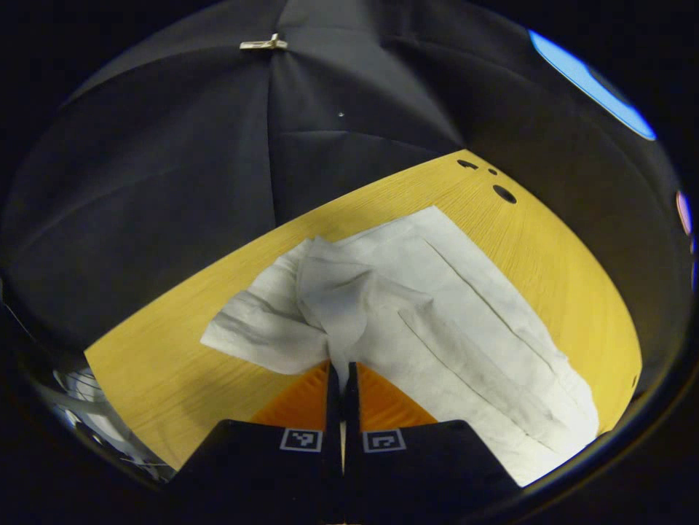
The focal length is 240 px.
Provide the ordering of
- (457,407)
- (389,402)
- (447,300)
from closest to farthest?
1. (389,402)
2. (457,407)
3. (447,300)

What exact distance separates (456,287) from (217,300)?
0.673 ft

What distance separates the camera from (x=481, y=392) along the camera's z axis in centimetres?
12.9

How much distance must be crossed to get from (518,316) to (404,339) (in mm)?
131

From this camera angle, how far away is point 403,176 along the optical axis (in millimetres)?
321

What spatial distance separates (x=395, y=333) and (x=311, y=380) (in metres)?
0.076

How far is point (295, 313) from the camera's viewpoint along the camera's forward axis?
162 mm

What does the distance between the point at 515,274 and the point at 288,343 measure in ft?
0.831

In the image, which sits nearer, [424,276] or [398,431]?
[398,431]

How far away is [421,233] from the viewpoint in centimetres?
23.5

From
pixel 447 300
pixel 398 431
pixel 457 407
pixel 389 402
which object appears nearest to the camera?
pixel 398 431

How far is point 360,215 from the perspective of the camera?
245 mm

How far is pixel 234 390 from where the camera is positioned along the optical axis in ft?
0.389

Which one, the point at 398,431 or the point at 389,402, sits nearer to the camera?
the point at 398,431

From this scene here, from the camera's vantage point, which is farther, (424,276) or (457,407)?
(424,276)

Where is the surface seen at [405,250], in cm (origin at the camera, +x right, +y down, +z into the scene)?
(5.3, -1.3, 21.5)

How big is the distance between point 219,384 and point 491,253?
11.92 inches

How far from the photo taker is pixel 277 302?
16.3 cm

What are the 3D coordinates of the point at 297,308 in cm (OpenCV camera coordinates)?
(-3.8, 3.7, 16.3)

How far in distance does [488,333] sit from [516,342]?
37mm

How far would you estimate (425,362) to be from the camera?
0.148 m

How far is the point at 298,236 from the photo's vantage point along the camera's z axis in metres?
0.213

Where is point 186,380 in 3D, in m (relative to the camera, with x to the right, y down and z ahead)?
(-0.115, 0.095, 0.114)
